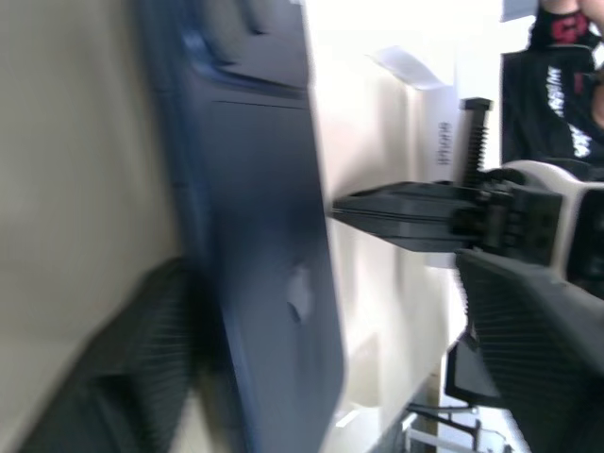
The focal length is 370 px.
### please estimate depth for the surface at <526, 237>
Approximately 16.7 cm

### Quick one: the surface at <331, 310> or the surface at <189, 172>, which is farther out from the camera?
The surface at <331, 310>

### between the surface at <171, 33> and the surface at <394, 227> which is further from camera
The surface at <394, 227>

### Please report the distance between the lens and the surface at <387, 359>.
Approximately 23.5 cm

